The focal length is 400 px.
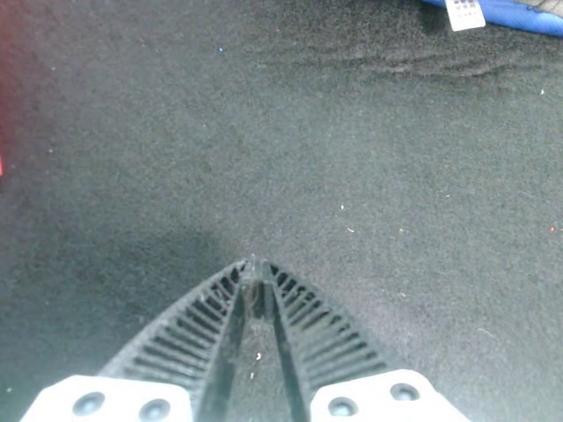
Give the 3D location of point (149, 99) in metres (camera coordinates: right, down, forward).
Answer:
(-0.060, -0.046, 0.165)

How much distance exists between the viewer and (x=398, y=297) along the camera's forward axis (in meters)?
0.162

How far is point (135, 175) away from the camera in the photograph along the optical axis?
0.158 m

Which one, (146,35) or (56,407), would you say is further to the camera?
(146,35)

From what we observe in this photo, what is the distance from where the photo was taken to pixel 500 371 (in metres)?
0.162

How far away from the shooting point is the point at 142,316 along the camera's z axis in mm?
146

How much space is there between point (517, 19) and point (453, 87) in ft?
0.164

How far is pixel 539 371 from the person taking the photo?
6.48 inches

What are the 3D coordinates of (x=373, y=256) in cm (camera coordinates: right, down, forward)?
(3.3, 1.9, 16.5)

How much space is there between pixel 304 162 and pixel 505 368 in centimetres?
11.9

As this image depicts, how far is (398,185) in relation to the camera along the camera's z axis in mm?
174

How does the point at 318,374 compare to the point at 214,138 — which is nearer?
the point at 318,374

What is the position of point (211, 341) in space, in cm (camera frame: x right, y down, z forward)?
(-1.9, 3.0, 9.3)

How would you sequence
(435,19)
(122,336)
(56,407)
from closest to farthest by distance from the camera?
(56,407)
(122,336)
(435,19)

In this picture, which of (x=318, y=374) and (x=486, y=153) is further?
(x=486, y=153)

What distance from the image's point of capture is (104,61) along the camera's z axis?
166 mm

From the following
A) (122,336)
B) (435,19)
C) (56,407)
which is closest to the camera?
(56,407)

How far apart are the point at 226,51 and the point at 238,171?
0.056m

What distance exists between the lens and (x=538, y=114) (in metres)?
0.193

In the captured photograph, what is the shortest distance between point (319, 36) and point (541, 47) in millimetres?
117

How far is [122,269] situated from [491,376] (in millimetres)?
151

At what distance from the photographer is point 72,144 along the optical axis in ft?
0.514
